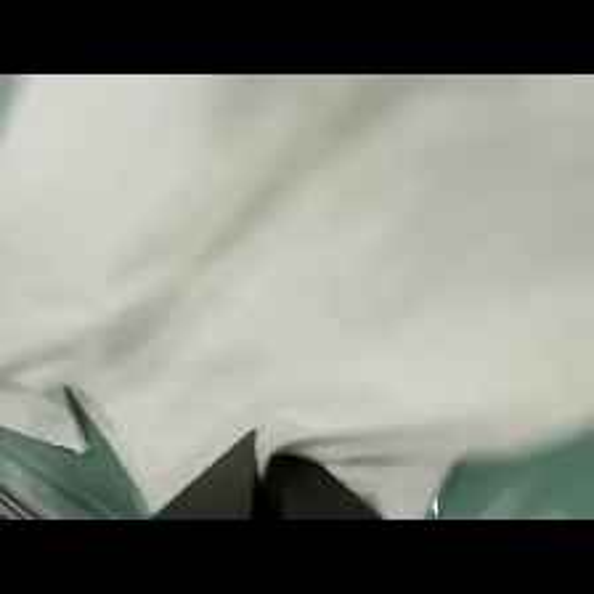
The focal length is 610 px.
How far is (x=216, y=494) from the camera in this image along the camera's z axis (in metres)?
0.143

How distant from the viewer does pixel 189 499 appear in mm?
140

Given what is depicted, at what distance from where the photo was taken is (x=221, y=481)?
15.1 centimetres

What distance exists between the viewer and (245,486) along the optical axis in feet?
0.487

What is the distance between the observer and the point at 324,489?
0.147 metres

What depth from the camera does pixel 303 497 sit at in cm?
14.2
